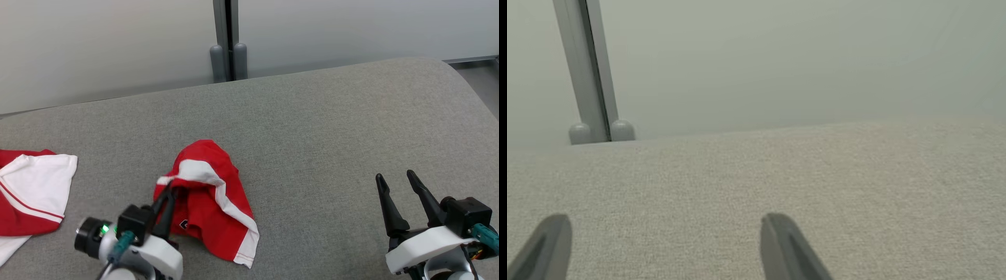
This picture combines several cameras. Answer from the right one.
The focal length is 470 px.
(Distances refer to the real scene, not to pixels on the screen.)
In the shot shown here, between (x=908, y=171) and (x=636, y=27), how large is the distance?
471 millimetres

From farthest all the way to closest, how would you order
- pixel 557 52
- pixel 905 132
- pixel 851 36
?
pixel 851 36
pixel 557 52
pixel 905 132

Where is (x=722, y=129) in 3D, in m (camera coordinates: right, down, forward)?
(-0.060, -0.017, 0.814)

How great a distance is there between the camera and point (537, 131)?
76.9cm

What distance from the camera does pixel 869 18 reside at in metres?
0.759

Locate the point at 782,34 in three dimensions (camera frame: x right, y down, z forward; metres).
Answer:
(0.035, -0.159, 0.751)

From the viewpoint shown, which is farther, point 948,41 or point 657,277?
point 948,41

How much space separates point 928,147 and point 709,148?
19.2 centimetres

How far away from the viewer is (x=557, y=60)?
28.23 inches

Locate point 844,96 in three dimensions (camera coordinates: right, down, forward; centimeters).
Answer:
(13.8, -6.8, 81.7)

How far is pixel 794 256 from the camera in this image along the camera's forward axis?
9.2 centimetres

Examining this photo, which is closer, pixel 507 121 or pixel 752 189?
pixel 752 189

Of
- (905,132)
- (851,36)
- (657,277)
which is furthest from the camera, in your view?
(851,36)

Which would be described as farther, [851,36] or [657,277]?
[851,36]

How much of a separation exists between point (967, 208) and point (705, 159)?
203 mm

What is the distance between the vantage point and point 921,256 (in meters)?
0.315

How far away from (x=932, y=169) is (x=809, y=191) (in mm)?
107

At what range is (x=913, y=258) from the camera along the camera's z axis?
313mm

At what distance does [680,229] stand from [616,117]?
0.506 meters

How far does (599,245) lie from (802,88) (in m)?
0.548

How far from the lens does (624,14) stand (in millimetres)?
701

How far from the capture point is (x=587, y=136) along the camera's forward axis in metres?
0.787

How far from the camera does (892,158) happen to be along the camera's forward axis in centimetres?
42.9
